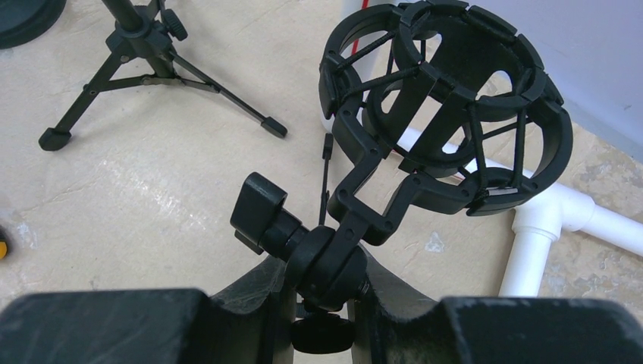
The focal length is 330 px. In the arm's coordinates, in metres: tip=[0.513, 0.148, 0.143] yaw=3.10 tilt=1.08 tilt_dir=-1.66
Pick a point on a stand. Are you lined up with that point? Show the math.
Stand: pixel (139, 38)
Where the gripper would land if lowered straight down: (323, 244)
Gap right in the image ≈ -0.121 m
Gap up in the image ≈ 0.142 m
Image right, in the arm's axes = (cos(yaw), sin(yaw)) = (cos(3.10), sin(3.10)) = (-0.999, 0.042)
Image up, in the arm's axes = (-sin(yaw), cos(yaw)) = (-0.042, -0.999)
Move = gap right × image right + gap up × image up = -0.121 × (-0.999, 0.042) + 0.142 × (-0.042, -0.999) = (0.115, -0.147) m
New position = tip + move = (0.513, 0.148) + (0.115, -0.147) = (0.628, 0.001) m
Length of the move = √(0.115² + (-0.147)²) = 0.187 m
Lined up (within 0.02 m)? 0.187 ≥ 0.02, so no
